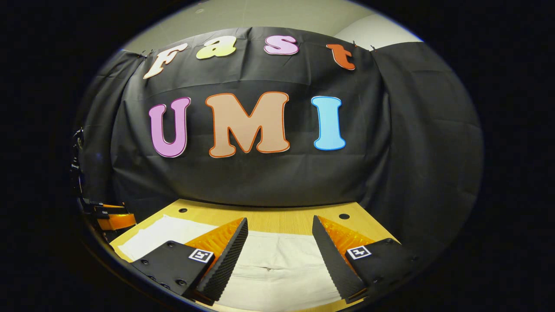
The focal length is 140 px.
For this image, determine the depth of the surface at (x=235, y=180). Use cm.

I'd estimate 54.6 centimetres.

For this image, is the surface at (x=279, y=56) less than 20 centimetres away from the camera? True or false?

False.

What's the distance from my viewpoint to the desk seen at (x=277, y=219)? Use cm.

Somewhere near 49.9 centimetres.

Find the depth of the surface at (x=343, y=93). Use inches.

The depth is 20.1 inches.

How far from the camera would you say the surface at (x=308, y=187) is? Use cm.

The surface at (x=308, y=187) sits about 54.8 centimetres away.

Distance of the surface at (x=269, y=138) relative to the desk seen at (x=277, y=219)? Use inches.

My estimate is 14.0 inches.

